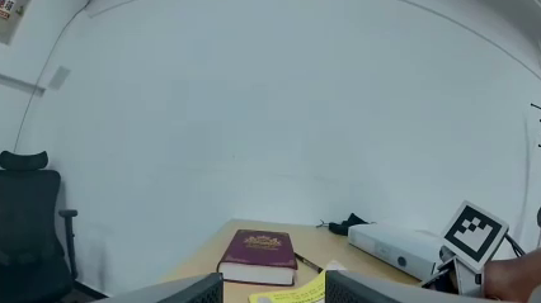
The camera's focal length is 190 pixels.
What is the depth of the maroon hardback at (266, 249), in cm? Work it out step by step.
Real size: about 15.0 cm
Endpoints: (228, 249), (292, 250)
Size in pixels = sqrt((292 - 228)^2 + (250 - 249)^2) = 64 px
Distance = focal length * real size / size in pixels = 190 * 15.0 / 64 = 44.5 cm
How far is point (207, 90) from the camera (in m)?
0.847
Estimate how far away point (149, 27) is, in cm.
84.6
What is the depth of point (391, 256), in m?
0.446
